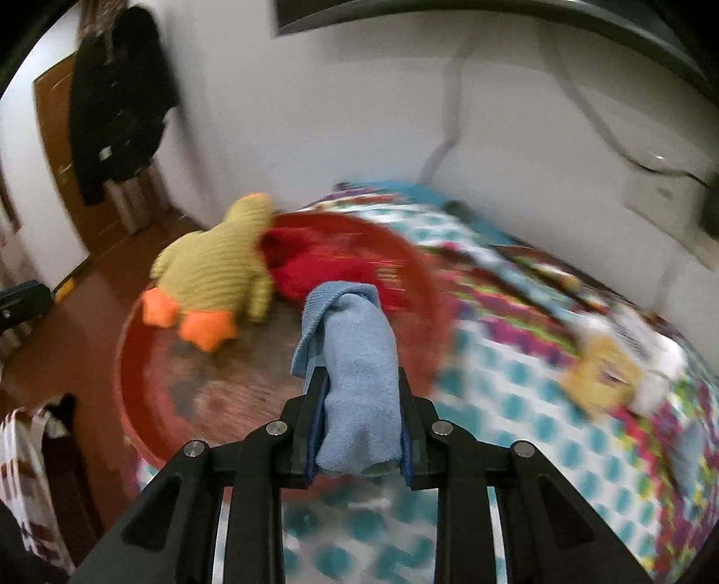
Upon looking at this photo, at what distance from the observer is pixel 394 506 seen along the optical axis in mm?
142

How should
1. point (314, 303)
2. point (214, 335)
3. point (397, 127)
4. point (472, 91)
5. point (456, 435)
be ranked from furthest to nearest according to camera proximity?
point (397, 127), point (472, 91), point (214, 335), point (314, 303), point (456, 435)

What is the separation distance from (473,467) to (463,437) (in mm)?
14

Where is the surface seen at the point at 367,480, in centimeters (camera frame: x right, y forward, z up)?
(0.6, 15.8, -11.7)

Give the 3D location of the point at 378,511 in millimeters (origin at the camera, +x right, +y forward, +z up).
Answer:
(13, 141, -133)

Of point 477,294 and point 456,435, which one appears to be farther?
point 477,294

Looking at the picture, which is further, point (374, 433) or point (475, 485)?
point (374, 433)

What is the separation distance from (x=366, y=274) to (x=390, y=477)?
0.157 metres

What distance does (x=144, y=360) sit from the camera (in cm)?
23.0

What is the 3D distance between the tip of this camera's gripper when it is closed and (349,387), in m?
0.039

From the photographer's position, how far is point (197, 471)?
0.056m

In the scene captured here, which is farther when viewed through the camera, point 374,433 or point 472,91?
point 472,91

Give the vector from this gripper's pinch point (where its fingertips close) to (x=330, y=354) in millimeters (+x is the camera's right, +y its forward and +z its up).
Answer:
(-12, -24, 18)

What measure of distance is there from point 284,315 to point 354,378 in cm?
19.0

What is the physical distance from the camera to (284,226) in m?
0.343

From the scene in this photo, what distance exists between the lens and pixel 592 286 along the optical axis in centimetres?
26.5

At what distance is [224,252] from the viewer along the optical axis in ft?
0.770

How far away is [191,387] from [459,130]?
44.0 centimetres

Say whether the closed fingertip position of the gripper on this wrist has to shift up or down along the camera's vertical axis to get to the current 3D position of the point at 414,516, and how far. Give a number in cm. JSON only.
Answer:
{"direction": "down", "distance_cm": 9.7}

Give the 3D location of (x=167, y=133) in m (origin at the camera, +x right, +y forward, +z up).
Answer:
(-1.179, 1.150, 1.059)

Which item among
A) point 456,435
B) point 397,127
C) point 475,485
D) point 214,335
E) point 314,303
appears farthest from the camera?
point 397,127

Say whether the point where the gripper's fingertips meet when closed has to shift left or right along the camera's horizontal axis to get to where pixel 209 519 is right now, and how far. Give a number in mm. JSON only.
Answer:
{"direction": "left", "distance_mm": 41}

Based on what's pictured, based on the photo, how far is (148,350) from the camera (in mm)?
240

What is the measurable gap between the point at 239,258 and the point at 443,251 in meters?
0.218

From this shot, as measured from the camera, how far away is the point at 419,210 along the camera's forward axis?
0.344m

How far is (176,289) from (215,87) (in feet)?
2.771

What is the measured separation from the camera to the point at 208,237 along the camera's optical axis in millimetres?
241
